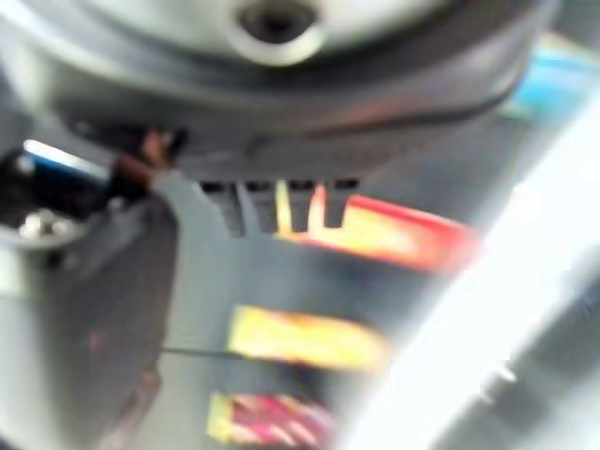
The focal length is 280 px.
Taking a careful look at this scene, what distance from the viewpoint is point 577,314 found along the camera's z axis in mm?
236

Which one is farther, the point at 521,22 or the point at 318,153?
the point at 318,153

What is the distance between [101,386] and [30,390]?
0.017 meters

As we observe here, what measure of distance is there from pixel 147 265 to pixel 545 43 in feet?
1.126

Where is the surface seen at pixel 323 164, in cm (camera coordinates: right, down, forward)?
(0.6, -1.8, 7.3)

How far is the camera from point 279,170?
0.075 m

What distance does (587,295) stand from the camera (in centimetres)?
23.1

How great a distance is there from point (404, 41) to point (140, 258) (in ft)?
0.240

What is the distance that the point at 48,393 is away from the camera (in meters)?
0.079

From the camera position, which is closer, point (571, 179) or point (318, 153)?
point (318, 153)

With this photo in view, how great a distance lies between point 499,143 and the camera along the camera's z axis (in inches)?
12.91

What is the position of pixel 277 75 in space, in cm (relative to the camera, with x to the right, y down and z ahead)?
(-0.4, -2.8, 5.0)

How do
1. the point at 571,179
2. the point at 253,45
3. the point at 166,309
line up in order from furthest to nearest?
the point at 571,179 > the point at 166,309 > the point at 253,45

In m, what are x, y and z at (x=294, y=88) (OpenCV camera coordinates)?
(-0.001, -0.026, 0.050)

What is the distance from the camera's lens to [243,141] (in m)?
0.062

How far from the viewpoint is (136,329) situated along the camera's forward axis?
84 millimetres

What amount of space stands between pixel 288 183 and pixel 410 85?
0.050 m

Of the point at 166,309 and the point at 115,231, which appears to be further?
the point at 166,309

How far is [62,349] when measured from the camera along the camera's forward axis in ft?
0.210

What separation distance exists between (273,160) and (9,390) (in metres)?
0.096

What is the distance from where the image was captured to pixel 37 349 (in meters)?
0.060

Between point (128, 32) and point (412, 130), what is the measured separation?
0.176ft

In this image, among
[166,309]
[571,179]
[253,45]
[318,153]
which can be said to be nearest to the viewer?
[253,45]
